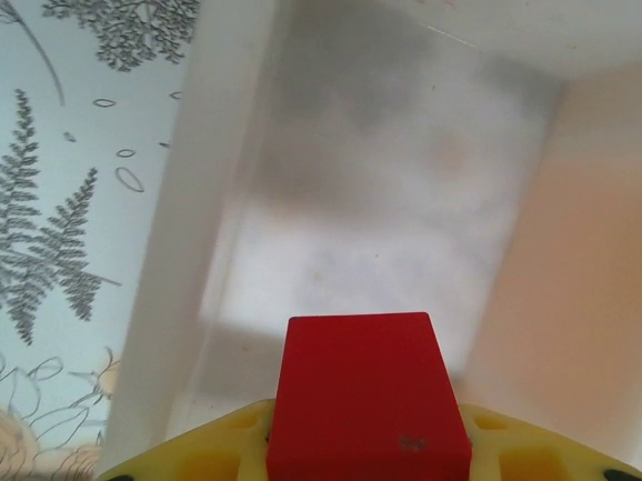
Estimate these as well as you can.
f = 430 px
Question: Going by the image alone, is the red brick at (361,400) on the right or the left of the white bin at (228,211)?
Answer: Right.

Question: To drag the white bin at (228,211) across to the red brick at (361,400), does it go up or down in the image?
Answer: Down.

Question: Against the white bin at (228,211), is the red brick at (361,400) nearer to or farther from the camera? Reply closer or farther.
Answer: Closer.

